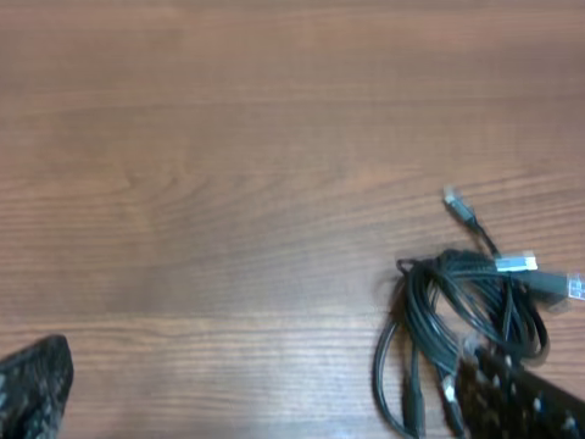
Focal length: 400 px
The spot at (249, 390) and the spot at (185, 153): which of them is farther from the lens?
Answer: The spot at (185, 153).
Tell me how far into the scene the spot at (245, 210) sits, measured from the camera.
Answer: About 32.3 centimeters.
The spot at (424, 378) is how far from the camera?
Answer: About 27.0 centimeters.
